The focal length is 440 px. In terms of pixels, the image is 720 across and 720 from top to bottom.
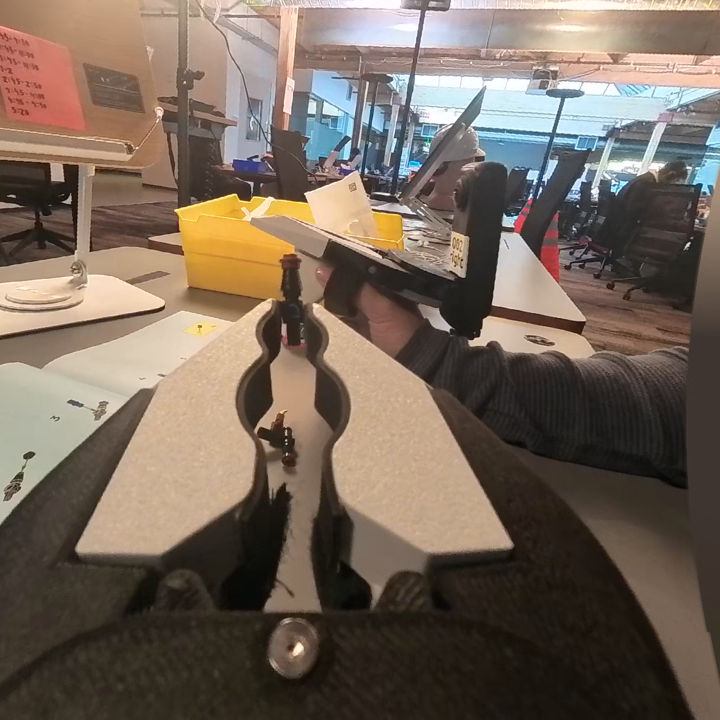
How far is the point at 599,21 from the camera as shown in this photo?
511.5 centimetres

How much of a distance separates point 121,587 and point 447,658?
0.042 meters

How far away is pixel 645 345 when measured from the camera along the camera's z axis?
10.388ft

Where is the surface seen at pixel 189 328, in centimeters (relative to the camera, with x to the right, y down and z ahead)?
(-18.2, -3.3, 43.2)

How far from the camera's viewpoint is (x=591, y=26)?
5.150 metres

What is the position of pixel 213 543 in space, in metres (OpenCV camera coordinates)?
(-0.023, 0.028, 0.065)

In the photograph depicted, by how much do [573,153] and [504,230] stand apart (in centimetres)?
57.5

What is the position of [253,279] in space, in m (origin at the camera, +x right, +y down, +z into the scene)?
(-0.144, -0.104, 0.549)

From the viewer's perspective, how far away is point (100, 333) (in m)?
0.387

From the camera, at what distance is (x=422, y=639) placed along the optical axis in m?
0.053

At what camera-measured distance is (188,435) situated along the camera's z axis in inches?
3.14

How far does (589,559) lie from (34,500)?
86 millimetres

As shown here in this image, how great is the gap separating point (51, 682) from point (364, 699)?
3.4 cm

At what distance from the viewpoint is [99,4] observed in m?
0.419

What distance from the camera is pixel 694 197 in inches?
158.92

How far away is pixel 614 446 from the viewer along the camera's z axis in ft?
1.037
